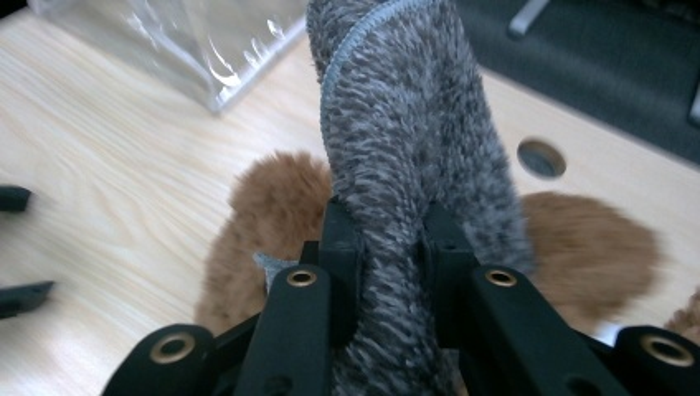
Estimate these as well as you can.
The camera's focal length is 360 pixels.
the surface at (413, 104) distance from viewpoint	3.8 inches
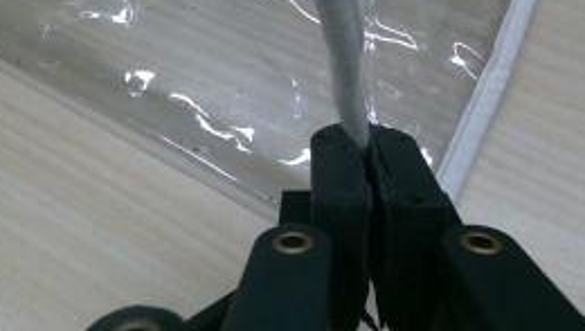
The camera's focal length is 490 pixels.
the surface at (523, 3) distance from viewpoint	8.5 inches
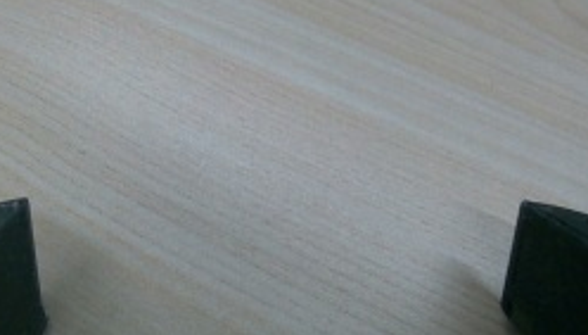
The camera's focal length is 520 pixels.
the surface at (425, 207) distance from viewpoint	4.4 inches
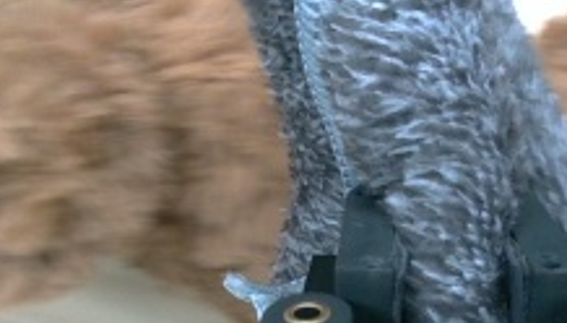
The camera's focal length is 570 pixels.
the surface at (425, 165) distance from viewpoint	3.3 inches
